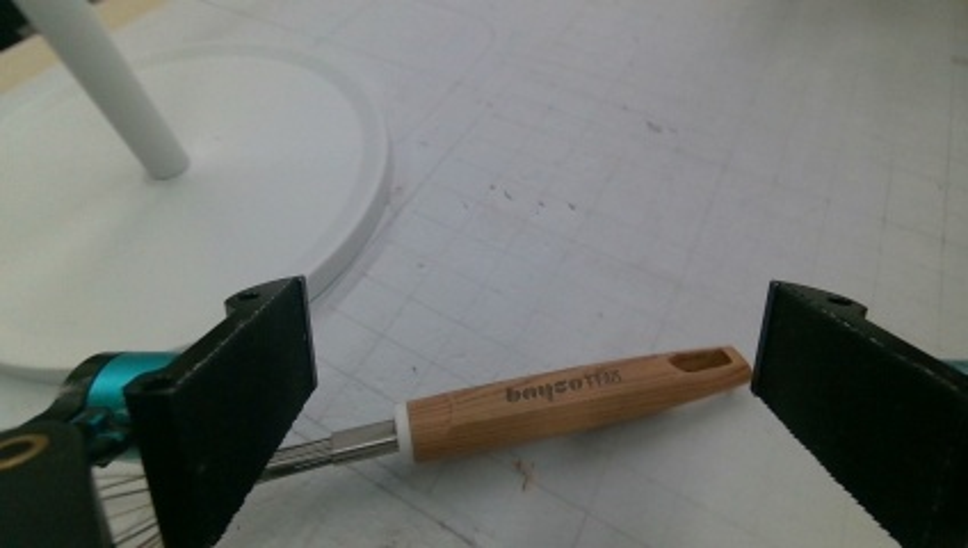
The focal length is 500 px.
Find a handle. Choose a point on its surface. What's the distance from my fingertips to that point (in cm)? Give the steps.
Where the fingertips would meet: pixel (526, 307), depth ≈ 11.4 cm
Handle: pixel (512, 412), depth ≈ 15.4 cm
Ahead = object depth - fingertip depth = 15.4 - 11.4 = 4.0 cm
Right of the fingertips ≈ -0.1 cm
Down from the fingertips ≈ 3.5 cm
Total distance = √(ahead² + right² + down²) = √(4.0² + (-0.1)² + 3.5²) = 5.3 cm
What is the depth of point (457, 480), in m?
0.16
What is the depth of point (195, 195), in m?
0.23
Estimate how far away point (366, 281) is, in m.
0.21
